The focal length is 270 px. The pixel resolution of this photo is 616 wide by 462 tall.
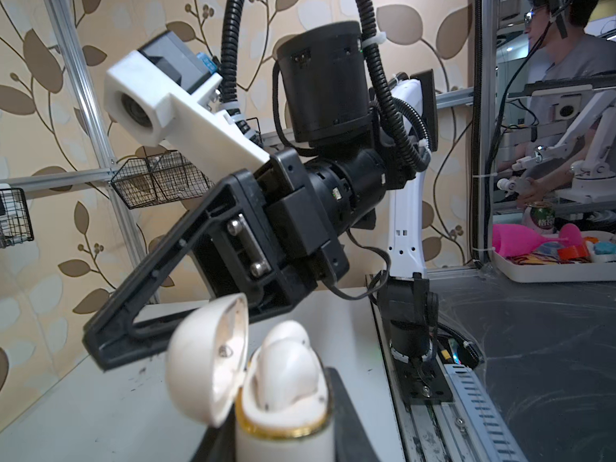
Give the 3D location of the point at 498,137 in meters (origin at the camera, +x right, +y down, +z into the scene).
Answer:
(0.432, -0.200, 0.656)

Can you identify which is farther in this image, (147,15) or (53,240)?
(147,15)

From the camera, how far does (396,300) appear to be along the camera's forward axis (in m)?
0.43

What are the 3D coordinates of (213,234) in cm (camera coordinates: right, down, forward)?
(-4.7, 0.2, 12.9)

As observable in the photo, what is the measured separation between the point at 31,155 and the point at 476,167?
1065mm

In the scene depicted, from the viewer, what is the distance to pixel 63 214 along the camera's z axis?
0.64m

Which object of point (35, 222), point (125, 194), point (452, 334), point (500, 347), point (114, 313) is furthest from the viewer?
point (125, 194)

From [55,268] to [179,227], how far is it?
29.54 inches

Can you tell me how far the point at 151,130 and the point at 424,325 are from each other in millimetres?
438

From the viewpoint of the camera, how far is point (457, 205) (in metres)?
0.73

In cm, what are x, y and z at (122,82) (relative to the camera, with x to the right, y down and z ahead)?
(-8.6, -6.4, 11.7)

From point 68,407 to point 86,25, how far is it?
89.9cm

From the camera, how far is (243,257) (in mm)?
132

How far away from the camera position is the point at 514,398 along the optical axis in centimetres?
39.9

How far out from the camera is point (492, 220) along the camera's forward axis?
71.4cm

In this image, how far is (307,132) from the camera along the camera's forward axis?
185 mm

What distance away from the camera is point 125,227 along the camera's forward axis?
2.668 ft

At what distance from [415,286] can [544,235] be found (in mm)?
567

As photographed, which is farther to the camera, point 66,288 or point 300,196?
point 66,288

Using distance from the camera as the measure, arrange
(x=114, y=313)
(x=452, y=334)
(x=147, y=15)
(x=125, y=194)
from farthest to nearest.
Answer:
(x=125, y=194) > (x=147, y=15) > (x=452, y=334) > (x=114, y=313)

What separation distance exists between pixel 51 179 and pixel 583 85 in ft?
3.73

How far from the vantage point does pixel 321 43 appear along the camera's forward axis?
0.16 m

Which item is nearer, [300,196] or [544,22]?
[300,196]
